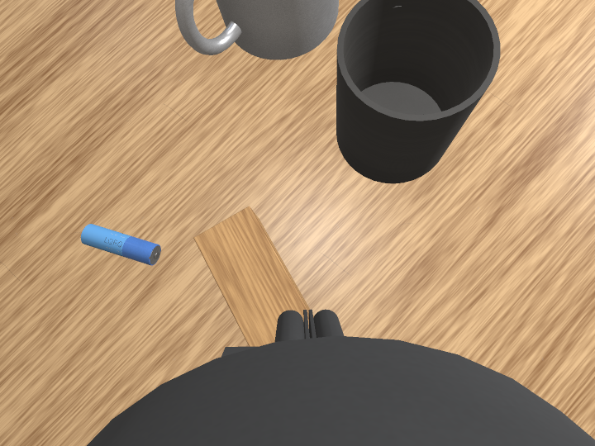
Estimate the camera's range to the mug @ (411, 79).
11.1 inches
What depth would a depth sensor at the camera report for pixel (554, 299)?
10.0 inches
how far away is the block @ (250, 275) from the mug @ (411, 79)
6.6 inches
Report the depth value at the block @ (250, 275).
9.4 inches
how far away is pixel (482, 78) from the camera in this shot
8.1 inches
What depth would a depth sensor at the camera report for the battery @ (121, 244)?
10.7 inches
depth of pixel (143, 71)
12.4 inches
